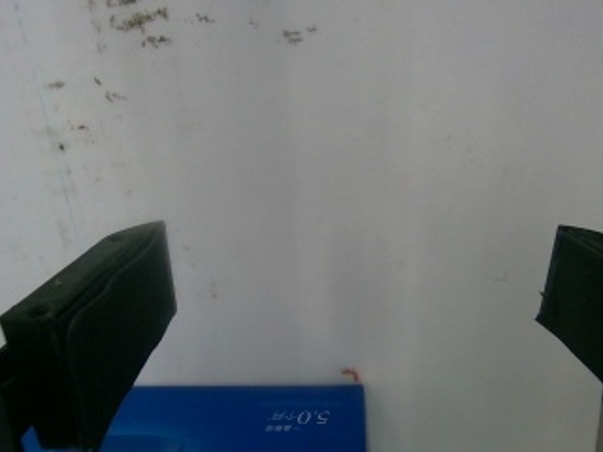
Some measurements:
<question>farther from camera: pixel (509, 96) than pixel (204, 247)?</question>
<answer>no</answer>
<question>Looking at this photo, what's the depth of pixel (87, 85)? Measure in millimeters.</question>
<answer>214</answer>
<question>Let me check the distance from pixel (204, 247) to pixel (509, 96). Measure in millimeters.</question>
<answer>176</answer>
<question>Let me check the distance from pixel (438, 298) to pixel (328, 396). Measure in millimeters.</question>
<answer>85</answer>
<question>For this image, is the camera closer to pixel (343, 145) or not, when compared with pixel (46, 251)?</question>
<answer>yes</answer>
